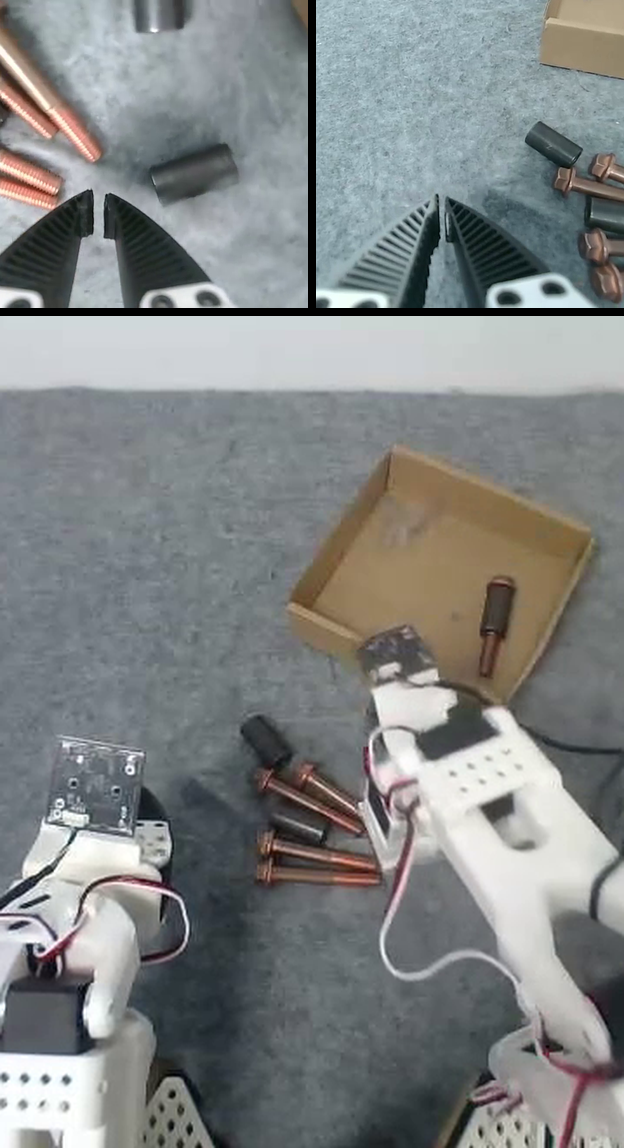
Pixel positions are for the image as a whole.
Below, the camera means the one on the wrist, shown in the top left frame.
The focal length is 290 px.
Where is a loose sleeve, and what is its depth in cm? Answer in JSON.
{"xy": [193, 172], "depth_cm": 12.6}
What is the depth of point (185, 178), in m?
0.126
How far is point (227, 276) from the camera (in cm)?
15.6
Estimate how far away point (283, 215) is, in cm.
14.1
